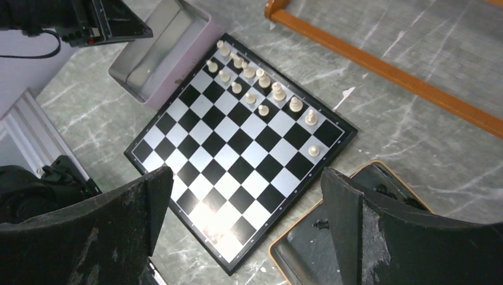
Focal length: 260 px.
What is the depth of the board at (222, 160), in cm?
41.4
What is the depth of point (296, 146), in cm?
38.6
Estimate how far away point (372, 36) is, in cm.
40.3
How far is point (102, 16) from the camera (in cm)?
31.0
